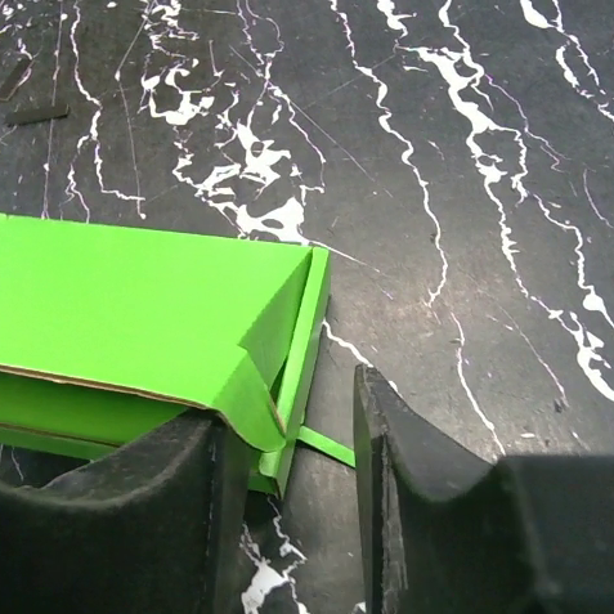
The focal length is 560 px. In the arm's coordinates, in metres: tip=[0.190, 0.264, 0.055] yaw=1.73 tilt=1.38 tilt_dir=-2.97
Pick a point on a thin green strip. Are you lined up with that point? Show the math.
Thin green strip: at (313, 438)
Spot straight below the gripper: (308, 398)
Offset right in the picture ≈ -0.002 m
Offset up in the picture ≈ -0.004 m
Picture right, in the arm's axes = (cos(yaw), sin(yaw)) = (cos(1.73), sin(1.73)) = (-0.159, 0.987)
Picture up, in the arm's axes = (-sin(yaw), cos(yaw)) = (-0.987, -0.159)
Move = offset right * picture right + offset up * picture up = -0.002 * (-0.159, 0.987) + (-0.004) * (-0.987, -0.159) = (0.004, -0.001) m
Goal = tip + move = (0.190, 0.264) + (0.004, -0.001) = (0.194, 0.263) m
Distance to move = sqrt(0.004^2 + (-0.001)^2) = 0.004 m
Lined up (within 0.02 m)? 0.004 < 0.02, so yes
